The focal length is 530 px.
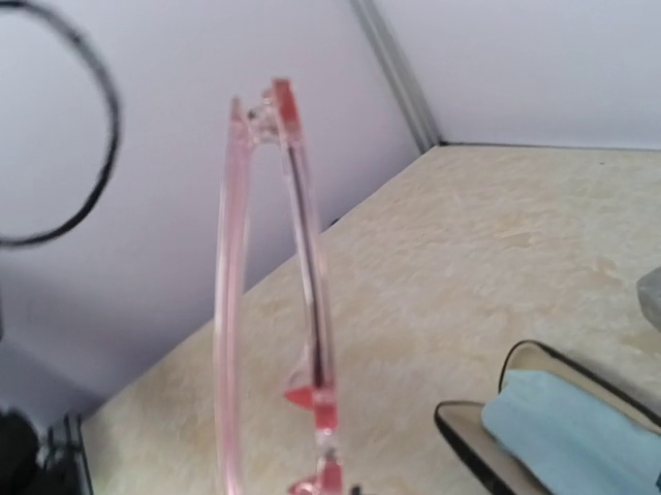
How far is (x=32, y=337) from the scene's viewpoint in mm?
659

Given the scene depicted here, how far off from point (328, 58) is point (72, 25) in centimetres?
39.4

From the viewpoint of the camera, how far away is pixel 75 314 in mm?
686

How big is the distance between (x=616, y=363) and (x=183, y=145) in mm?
607

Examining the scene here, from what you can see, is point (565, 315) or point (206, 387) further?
point (206, 387)

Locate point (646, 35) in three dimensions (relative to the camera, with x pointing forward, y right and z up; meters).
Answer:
(0.503, 0.353, 0.234)

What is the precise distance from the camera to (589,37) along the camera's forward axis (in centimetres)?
56.4

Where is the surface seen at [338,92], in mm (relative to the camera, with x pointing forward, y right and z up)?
(843, 21, 255)

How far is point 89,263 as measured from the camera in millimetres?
687

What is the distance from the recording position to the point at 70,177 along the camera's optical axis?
2.153 ft

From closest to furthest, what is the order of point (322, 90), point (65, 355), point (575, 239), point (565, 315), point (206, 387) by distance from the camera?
point (565, 315) → point (575, 239) → point (206, 387) → point (65, 355) → point (322, 90)

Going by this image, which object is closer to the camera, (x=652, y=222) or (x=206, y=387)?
(x=652, y=222)

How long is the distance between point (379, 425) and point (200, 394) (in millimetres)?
252

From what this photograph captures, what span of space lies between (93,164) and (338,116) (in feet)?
1.289

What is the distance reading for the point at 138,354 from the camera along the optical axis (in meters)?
0.739

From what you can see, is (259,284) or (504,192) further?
(259,284)

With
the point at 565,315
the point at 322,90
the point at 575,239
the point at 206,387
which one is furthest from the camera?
the point at 322,90

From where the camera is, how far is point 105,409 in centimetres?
66.4

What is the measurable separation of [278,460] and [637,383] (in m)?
0.296

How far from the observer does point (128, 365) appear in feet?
2.406

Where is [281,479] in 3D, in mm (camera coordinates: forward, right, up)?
(419, -37, -194)

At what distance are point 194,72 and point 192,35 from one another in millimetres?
54

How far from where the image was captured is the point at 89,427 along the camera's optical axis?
646 millimetres
